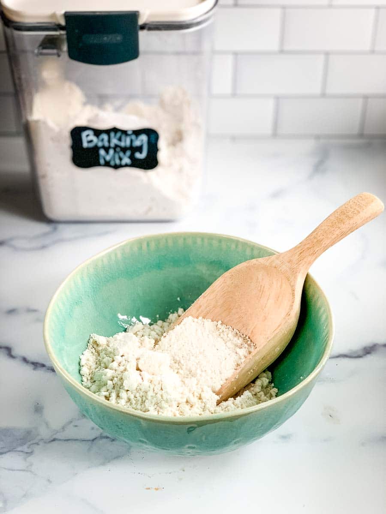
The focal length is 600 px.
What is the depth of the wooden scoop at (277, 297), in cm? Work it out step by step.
Endpoints: (376, 197), (218, 402)
True size ≈ 24.9 cm
Apparent size = √((376 − 218)² + (402 − 197)²) = 259 px
Depth = focal length × true size / apparent size = 600 × 24.9 / 259 = 57.7 cm
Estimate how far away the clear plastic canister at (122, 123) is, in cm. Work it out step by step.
Endpoints: (108, 0), (108, 221)
True size ≈ 27.5 cm
Apparent size = 221 − 0 = 221 px
Depth = focal length × true size / apparent size = 600 × 27.5 / 221 = 74.7 cm
